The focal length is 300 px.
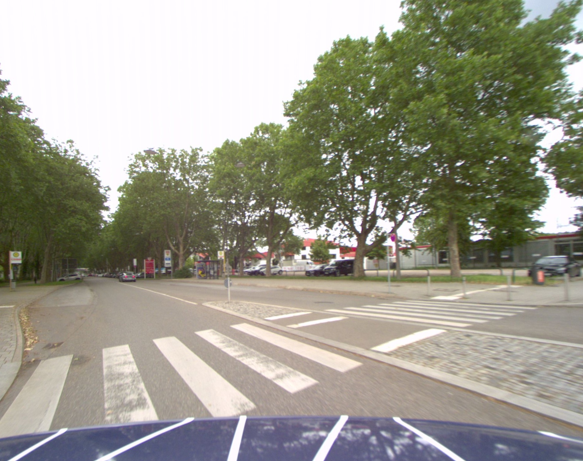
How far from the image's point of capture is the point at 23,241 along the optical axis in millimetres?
61971

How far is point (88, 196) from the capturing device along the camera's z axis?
36.1 metres

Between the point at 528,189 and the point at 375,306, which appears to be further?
the point at 528,189

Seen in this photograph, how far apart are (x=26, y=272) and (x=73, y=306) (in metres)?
71.1

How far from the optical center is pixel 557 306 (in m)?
12.1

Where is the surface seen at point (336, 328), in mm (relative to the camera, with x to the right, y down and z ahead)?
(1135, 2651, 8117)

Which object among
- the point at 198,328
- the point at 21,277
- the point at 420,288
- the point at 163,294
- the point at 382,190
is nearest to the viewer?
the point at 198,328

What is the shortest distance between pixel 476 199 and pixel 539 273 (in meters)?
4.93

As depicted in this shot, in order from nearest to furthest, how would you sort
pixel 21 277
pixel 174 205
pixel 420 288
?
pixel 420 288
pixel 174 205
pixel 21 277

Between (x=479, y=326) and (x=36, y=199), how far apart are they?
39.9 m

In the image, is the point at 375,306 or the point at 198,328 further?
the point at 375,306

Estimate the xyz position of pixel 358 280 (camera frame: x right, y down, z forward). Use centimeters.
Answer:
(548, 442, 2680)

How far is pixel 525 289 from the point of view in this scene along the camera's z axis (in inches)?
701

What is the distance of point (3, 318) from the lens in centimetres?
866

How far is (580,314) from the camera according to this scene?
1058 cm

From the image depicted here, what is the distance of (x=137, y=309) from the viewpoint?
11992 mm

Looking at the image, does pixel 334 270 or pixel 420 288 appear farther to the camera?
pixel 334 270

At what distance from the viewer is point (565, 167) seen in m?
19.3

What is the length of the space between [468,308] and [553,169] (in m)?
11.9

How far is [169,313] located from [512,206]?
61.8 ft

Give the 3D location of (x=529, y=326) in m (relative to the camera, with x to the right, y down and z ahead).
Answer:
(6.16, 2.61, 8.84)

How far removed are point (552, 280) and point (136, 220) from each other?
55.3m

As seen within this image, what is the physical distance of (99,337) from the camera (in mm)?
6774
